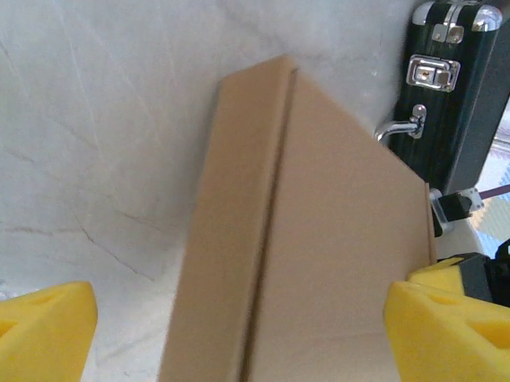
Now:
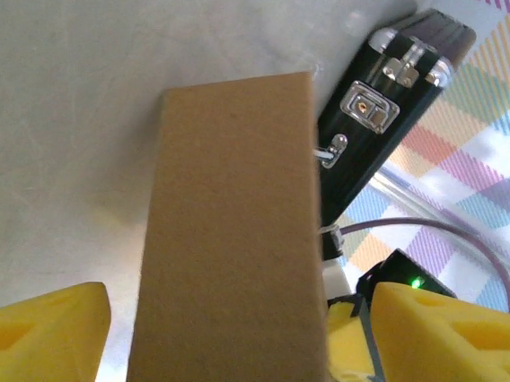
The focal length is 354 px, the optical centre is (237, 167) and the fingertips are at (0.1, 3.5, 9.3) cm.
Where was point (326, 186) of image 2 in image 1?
[424, 154]
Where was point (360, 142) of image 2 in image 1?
[438, 105]
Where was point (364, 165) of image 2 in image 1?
[452, 123]
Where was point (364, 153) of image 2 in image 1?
[446, 113]
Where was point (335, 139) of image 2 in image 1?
[414, 110]
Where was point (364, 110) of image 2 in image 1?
[427, 76]
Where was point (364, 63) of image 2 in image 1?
[413, 38]
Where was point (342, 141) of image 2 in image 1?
[421, 110]
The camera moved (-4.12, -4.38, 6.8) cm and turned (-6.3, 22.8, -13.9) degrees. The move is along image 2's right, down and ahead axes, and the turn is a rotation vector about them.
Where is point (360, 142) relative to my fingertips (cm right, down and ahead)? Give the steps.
Same point in image 1: (438, 105)
Lens distortion: small
With the camera's turn undone = (438, 105) rotated by (6.3, -22.8, 13.9) degrees = (294, 104)
Parallax in x = 294 - 360 = -66 px
Pixels from centre = 294 - 237 = 57 px
Depth = (focal length * move right - pixels from centre * move ahead) / parallax = (354 * (-4.12) - 57 * 6.8) / (-66) = (-1458.48 - 387.6) / (-66) = -1846.08 / (-66) = 28.0 cm
Right of the camera = (x - centre x) * depth / focal length = (360 - 237) * 28.0 / 354 = 9.7 cm
Down from the camera = (y - centre y) * depth / focal length = (142 - 167) * 28.0 / 354 = -2.0 cm
Offset = (right, down, depth) - fingertips = (9.7, -2.0, 28.0) - (0.1, 3.5, 9.3) = (9.6, -5.5, 18.7) cm
Would closing now pinch that exact spot? no
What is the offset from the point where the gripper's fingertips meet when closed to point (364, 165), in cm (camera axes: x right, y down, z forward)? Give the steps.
Same point in image 1: (452, 123)
Lens distortion: small
With the camera's turn undone = (452, 123) rotated by (6.3, -22.8, 13.9) degrees = (300, 123)
Parallax in x = 300 - 364 = -64 px
Pixels from centre = 300 - 237 = 63 px
Depth = (focal length * move right - pixels from centre * move ahead) / parallax = (354 * (-4.12) - 63 * 6.8) / (-64) = (-1458.48 - 428.4) / (-64) = -1886.88 / (-64) = 29.5 cm
Right of the camera = (x - centre x) * depth / focal length = (364 - 237) * 29.5 / 354 = 10.6 cm
Down from the camera = (y - centre y) * depth / focal length = (165 - 167) * 29.5 / 354 = -0.2 cm
Offset = (right, down, depth) - fingertips = (10.6, -0.2, 29.5) - (0.1, 3.5, 9.3) = (10.5, -3.7, 20.2) cm
Would closing now pinch that exact spot? no
